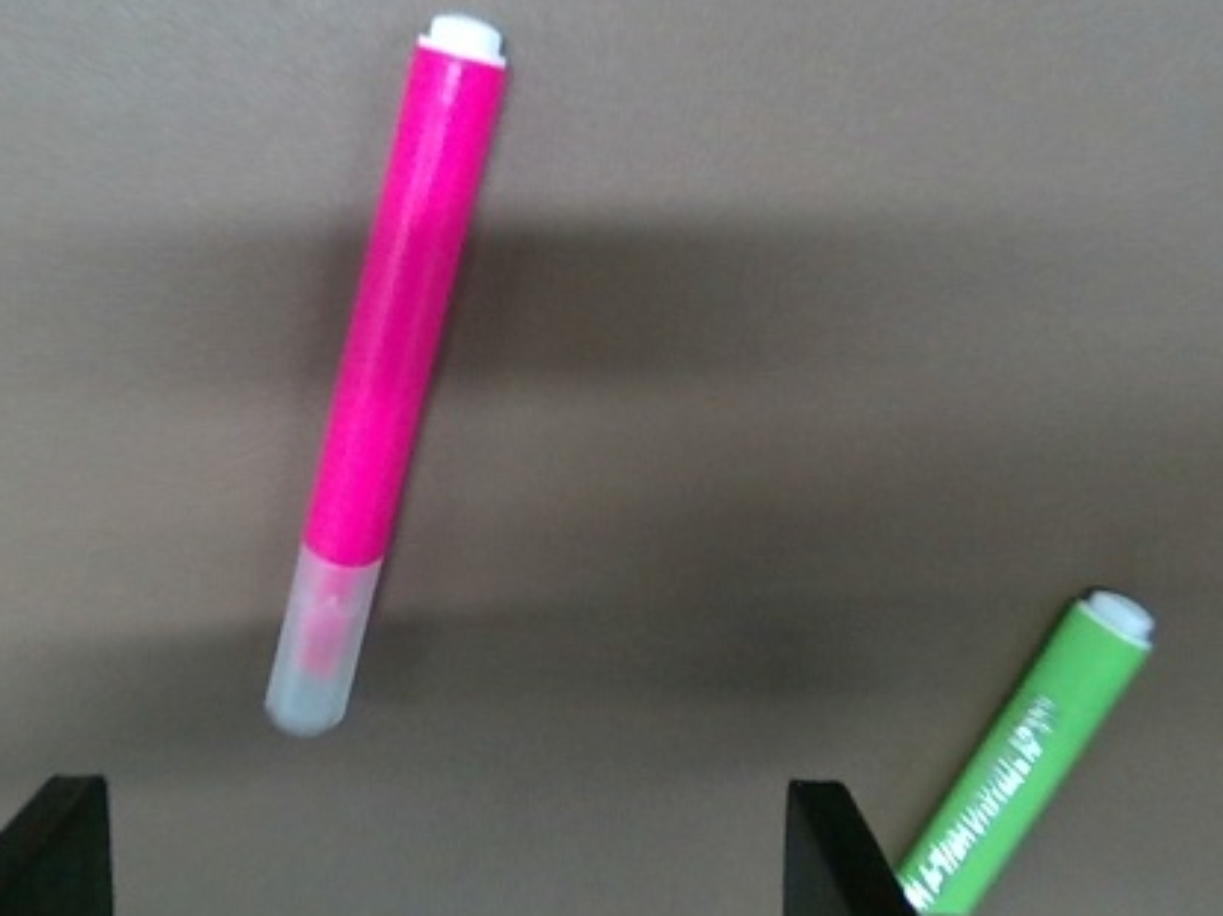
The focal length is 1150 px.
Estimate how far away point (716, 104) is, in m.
0.195
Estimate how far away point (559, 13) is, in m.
0.190
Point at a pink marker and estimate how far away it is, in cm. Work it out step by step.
Position in the image: (388, 373)
Edges: (304, 734), (471, 17)
Size in the image = sqrt((471 - 304)^2 + (734 - 17)^2) = 736 px
Physical size: about 13.4 cm
Depth = focal length * physical size / size in the image = 1150 * 13.4 / 736 = 20.9 cm
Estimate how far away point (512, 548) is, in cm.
21.4
